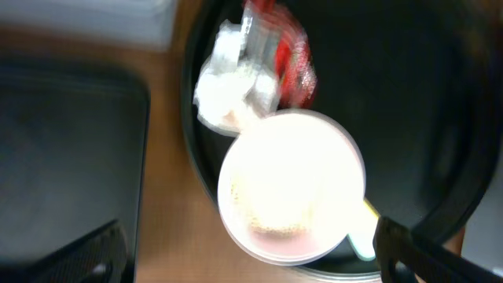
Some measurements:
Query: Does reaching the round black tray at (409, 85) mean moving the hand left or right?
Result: Right
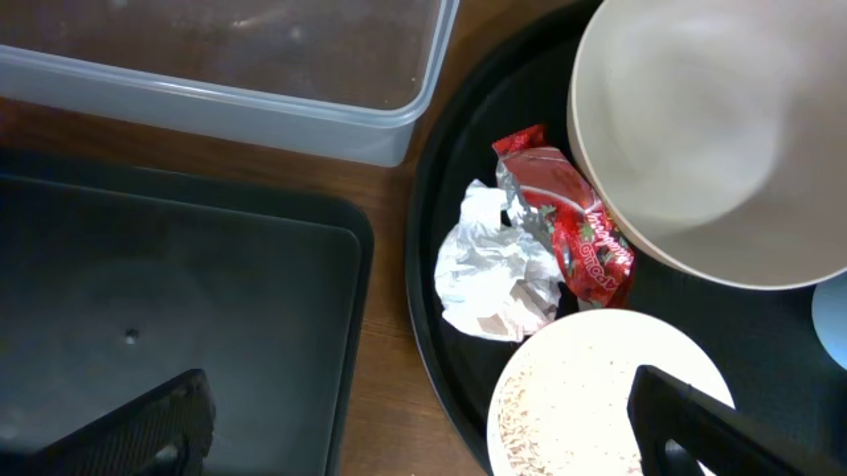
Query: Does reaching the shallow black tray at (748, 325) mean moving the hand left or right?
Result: Right
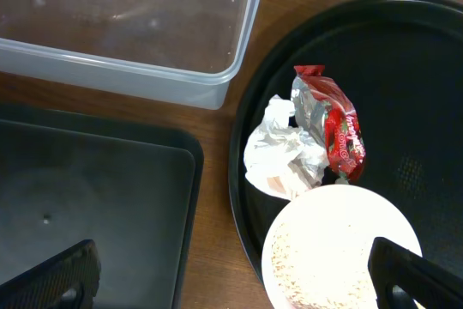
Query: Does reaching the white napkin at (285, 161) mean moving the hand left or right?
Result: Right
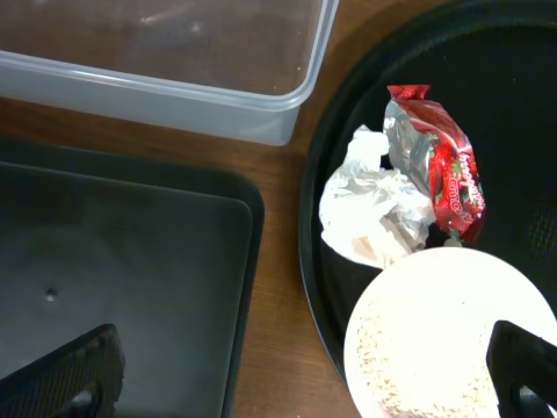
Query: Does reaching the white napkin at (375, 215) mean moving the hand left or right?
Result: Right
